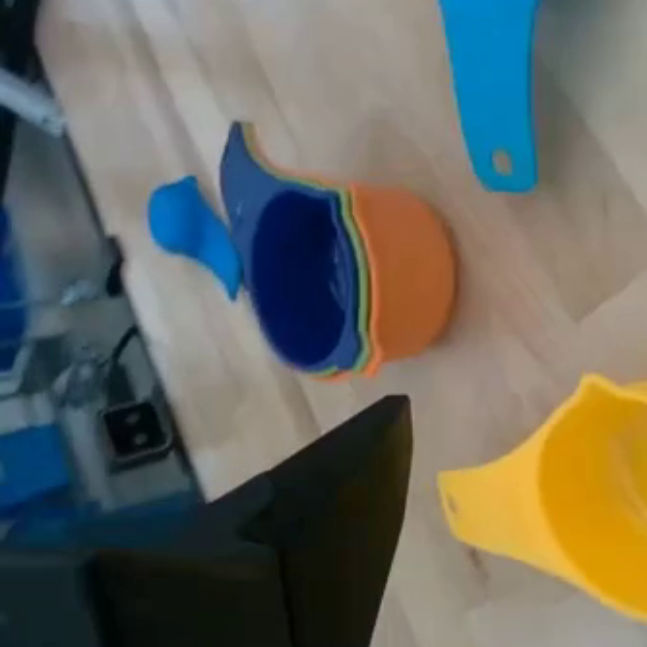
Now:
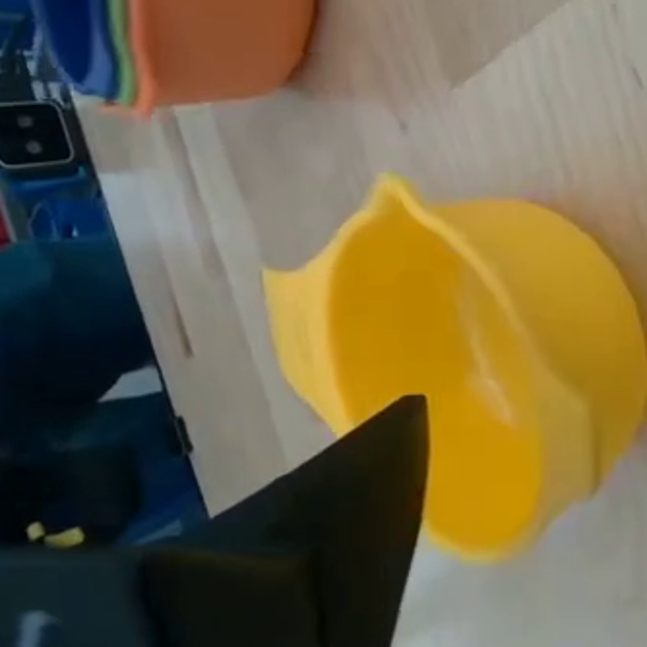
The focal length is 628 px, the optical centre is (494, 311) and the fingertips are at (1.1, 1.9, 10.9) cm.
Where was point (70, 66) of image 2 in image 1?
[299, 352]
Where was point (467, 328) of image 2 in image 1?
[628, 482]
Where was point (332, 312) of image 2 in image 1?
[541, 481]
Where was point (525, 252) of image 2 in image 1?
out of view
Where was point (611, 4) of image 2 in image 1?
out of view
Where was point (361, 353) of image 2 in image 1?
[565, 510]
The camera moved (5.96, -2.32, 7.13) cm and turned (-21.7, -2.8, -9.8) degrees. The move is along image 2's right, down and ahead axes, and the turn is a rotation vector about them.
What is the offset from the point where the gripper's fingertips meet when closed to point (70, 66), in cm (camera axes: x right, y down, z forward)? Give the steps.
Same point in image 1: (299, 352)
Lens distortion: small
With the camera's turn undone = (299, 352) rotated by (21.7, 2.8, 9.8) degrees = (339, 76)
Shift in x = 339 - 70 = 269 px
Pixels from centre = 339 - 494 = -155 px
Depth = (focal length * move right - pixels from centre * move ahead) / shift = (628 * 5.96 - (-155) * 7.13) / 269 = (3742.88 - (-1105.15)) / 269 = 4848.03 / 269 = 18.0 cm
Right of the camera ≈ -12.3 cm
Down from the camera ≈ -7.1 cm
From the fingertips = (right, down, depth) - fingertips = (-12.3, -7.1, 18.0) - (1.1, 1.9, 10.9) = (-13.4, -9.0, 7.1) cm
Is that point where the fingertips would close? no
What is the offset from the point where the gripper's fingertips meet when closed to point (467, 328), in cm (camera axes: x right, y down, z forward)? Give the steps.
Same point in image 1: (628, 482)
Lens distortion: small
With the camera's turn undone = (628, 482) rotated by (21.7, 2.8, 9.8) degrees = (645, 264)
Shift in x = 645 - 467 = 178 px
Pixels from centre = 645 - 494 = 151 px
Depth = (focal length * move right - pixels from centre * move ahead) / shift = (628 * 5.96 - 151 * 7.13) / 178 = (3742.88 - 1076.63) / 178 = 2666.25 / 178 = 15.0 cm
Right of the camera = (x - centre x) * depth / focal length = (467 - 494) * 15.0 / 628 = -0.6 cm
Down from the camera = (y - centre y) * depth / focal length = (328 - 311) * 15.0 / 628 = 0.4 cm
From the fingertips = (right, down, depth) - fingertips = (-0.6, 0.4, 15.0) - (1.1, 1.9, 10.9) = (-1.7, -1.5, 4.1) cm
Is that point where the fingertips would close? no
